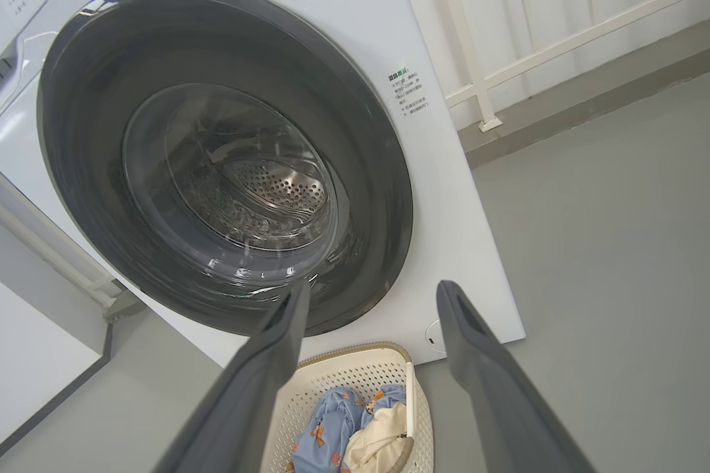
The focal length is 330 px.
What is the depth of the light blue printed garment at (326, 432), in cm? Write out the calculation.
Actual size ≈ 7.4 cm
Edges: (308, 424), (347, 442)
Apparent size = sqrt((347 - 308)^2 + (442 - 424)^2) = 43 px
Depth = focal length * actual size / apparent size = 330 * 7.4 / 43 = 56.8 cm
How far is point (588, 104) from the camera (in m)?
1.033
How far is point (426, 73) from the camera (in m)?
0.335
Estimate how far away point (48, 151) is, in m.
0.385
